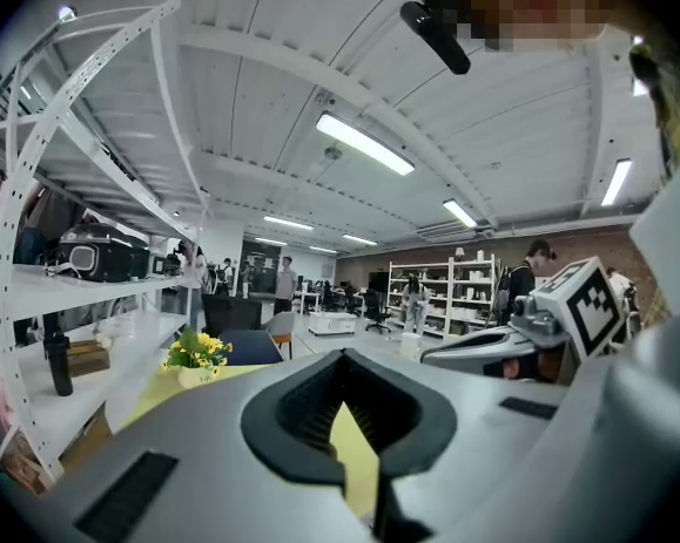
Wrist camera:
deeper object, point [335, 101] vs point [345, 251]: Point [345, 251]
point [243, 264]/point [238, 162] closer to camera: Point [238, 162]
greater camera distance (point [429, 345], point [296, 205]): Point [296, 205]
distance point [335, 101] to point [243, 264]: 4.8 m
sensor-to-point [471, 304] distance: 3.6 m
